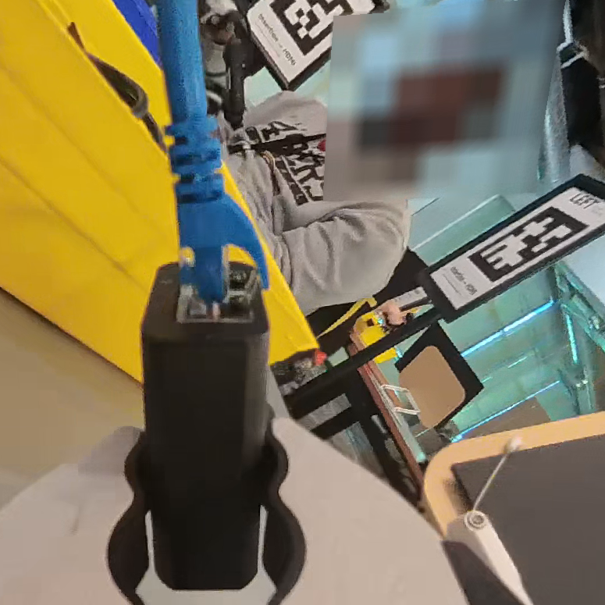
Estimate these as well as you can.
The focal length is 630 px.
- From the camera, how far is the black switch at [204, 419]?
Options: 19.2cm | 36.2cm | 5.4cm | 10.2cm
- 10.2cm
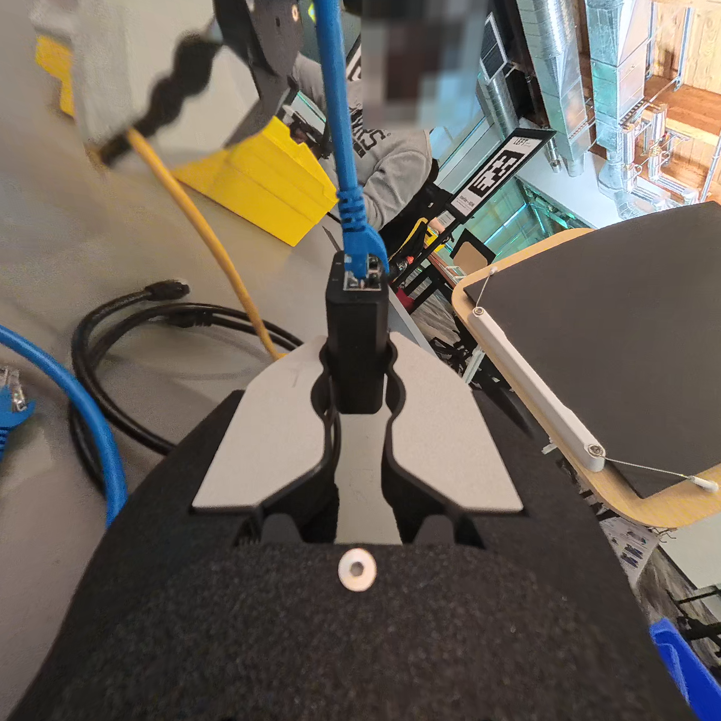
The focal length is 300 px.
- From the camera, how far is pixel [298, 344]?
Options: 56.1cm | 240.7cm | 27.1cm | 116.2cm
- 27.1cm
